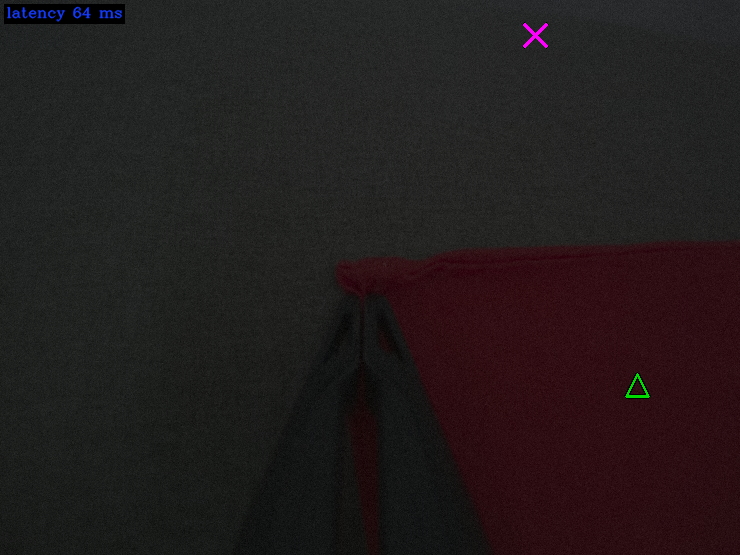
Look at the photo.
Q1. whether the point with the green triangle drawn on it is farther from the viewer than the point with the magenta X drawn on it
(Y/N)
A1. N

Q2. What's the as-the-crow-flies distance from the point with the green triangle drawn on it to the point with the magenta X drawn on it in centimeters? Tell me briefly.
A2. Just about 16.5 cm.

